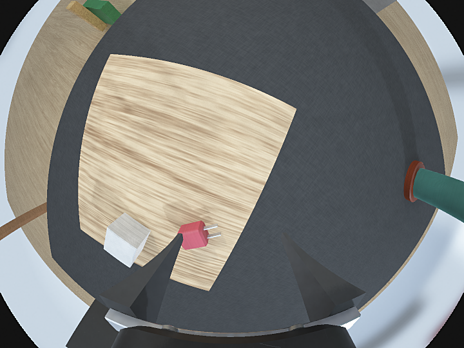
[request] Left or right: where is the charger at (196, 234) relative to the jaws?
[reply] Left
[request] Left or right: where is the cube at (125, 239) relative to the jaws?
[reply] Left
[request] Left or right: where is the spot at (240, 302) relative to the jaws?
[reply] Right
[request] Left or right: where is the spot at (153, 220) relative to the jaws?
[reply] Left
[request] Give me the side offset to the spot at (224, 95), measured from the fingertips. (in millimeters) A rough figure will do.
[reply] 8 mm to the left
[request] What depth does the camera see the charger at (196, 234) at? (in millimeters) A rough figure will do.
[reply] 172 mm
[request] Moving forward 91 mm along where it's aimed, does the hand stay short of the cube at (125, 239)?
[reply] No
